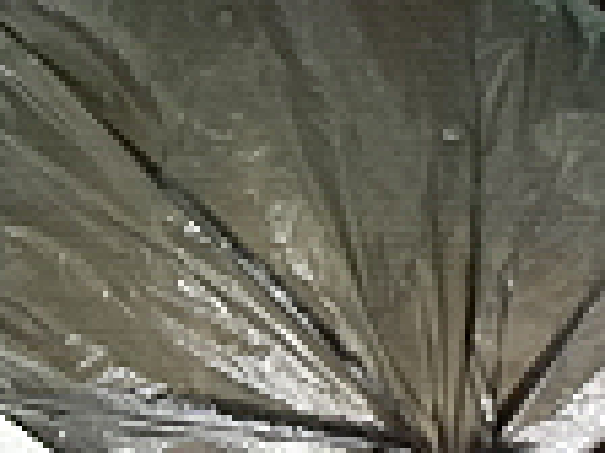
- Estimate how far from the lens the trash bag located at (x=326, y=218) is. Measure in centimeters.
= 13.7
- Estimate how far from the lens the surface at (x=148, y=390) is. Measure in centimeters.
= 14.2
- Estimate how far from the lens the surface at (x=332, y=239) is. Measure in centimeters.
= 13.6
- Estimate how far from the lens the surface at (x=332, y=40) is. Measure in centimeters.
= 14.0
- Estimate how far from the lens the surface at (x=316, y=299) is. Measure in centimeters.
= 13.5
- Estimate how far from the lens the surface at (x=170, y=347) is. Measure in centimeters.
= 14.2
